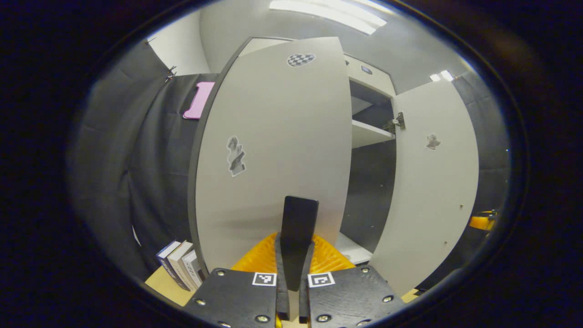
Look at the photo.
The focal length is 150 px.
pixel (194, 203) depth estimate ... 23 cm
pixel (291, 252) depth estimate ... 12 cm
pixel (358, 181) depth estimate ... 55 cm
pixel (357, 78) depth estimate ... 34 cm
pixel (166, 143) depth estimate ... 63 cm
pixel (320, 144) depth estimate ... 18 cm
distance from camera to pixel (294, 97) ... 20 cm
